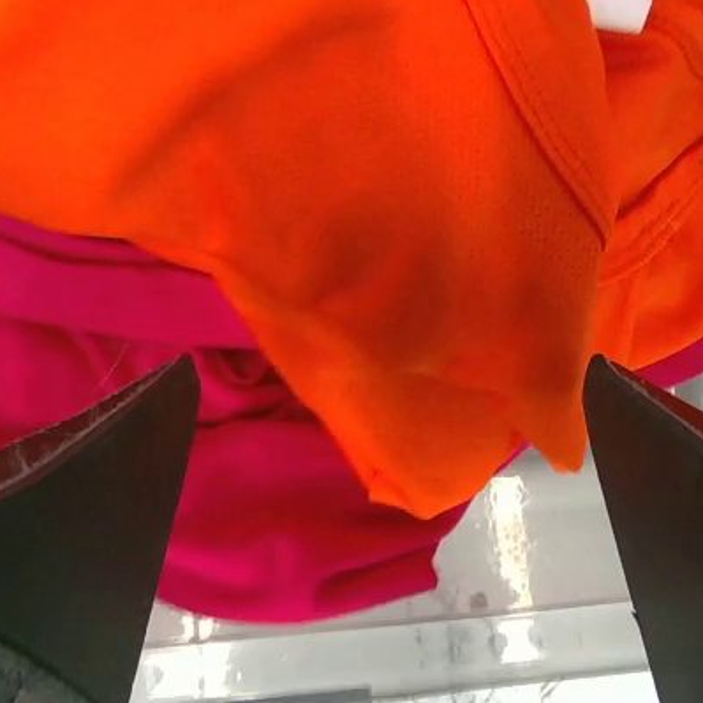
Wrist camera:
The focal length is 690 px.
how far in front of the tool tip is the orange cloth located at (312, 78), along the approach
Answer:
~5.2 centimeters
What's the lateral misalignment of the orange cloth located at (312, 78) relative to the jaws?
Answer:
1.6 centimeters to the left
